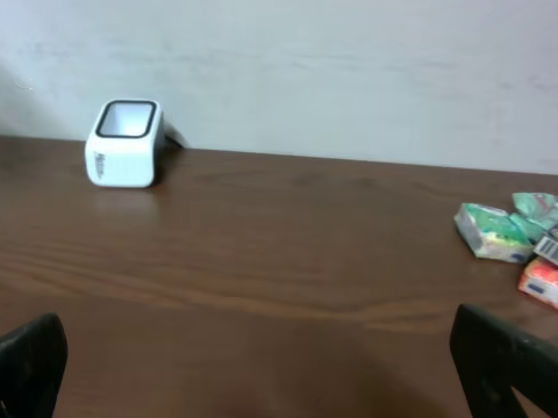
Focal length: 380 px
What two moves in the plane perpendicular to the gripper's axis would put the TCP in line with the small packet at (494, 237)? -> right: 0.249 metres, down: 0.118 metres
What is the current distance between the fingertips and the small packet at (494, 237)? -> 0.386 metres
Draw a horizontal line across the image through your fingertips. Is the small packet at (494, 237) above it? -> yes
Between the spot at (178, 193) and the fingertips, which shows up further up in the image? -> the spot at (178, 193)
